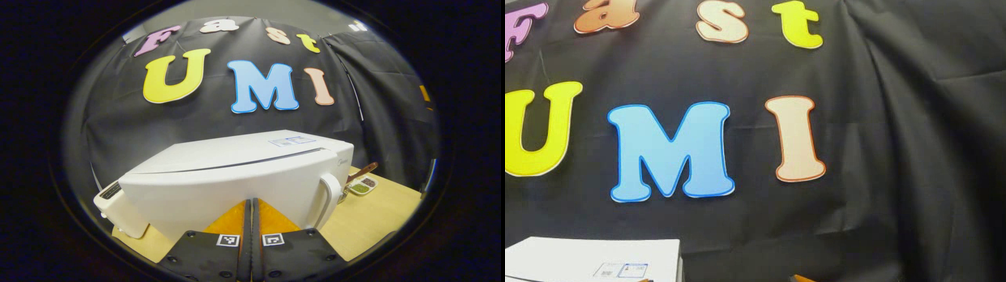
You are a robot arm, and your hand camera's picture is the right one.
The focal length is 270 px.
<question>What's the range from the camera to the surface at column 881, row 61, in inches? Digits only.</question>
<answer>34.5</answer>
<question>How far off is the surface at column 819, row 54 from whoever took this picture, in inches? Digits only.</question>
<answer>35.7</answer>
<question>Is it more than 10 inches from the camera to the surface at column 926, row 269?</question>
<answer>Yes.</answer>
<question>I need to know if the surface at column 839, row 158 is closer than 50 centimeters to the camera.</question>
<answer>No.</answer>
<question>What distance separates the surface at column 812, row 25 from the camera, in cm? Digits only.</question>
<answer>93.2</answer>
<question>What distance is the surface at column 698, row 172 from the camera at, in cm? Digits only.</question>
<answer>68.0</answer>
